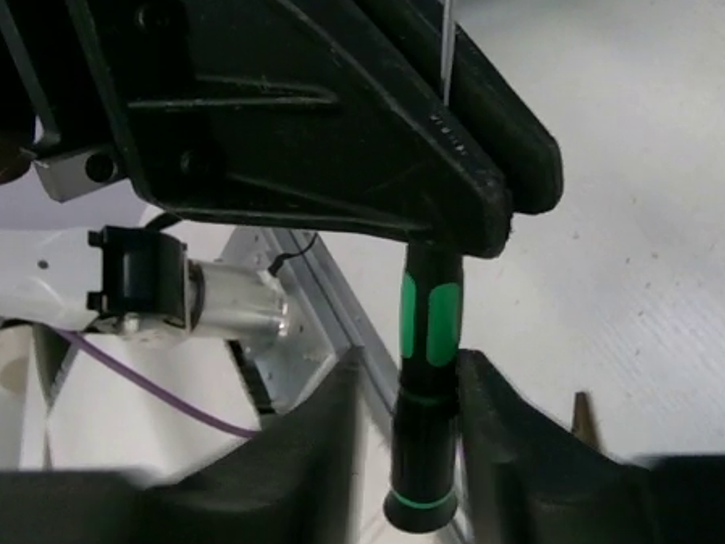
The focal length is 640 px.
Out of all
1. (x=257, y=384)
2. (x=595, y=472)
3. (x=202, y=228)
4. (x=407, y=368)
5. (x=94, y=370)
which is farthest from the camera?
(x=94, y=370)

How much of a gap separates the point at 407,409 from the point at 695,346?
0.23 m

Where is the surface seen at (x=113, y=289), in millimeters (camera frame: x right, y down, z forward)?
(-175, 12, 464)

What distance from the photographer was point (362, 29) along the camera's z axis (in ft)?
0.34

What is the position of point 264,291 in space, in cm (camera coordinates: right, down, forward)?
(-8.4, 1.7, 56.0)

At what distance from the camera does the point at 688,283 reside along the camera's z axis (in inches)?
12.15

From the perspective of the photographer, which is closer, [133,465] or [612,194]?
[612,194]

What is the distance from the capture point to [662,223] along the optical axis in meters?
0.32

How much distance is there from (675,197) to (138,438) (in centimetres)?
66.7

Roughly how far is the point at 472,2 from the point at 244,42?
37.9 cm

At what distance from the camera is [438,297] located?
4.68 inches

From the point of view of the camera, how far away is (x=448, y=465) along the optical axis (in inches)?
5.31

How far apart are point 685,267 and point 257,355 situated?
0.39m

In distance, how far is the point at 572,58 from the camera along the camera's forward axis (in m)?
0.38

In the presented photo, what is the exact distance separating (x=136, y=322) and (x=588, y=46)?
362 millimetres

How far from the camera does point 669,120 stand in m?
0.33

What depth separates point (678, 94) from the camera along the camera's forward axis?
1.058 ft

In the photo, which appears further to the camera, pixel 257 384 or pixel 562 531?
pixel 257 384

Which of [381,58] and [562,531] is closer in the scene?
[562,531]

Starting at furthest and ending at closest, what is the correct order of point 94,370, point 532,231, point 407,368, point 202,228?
point 94,370 → point 202,228 → point 532,231 → point 407,368

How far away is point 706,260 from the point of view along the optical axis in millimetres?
303

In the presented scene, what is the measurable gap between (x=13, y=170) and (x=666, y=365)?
304mm

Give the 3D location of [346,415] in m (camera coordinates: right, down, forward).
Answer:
(-0.002, 0.024, 0.105)
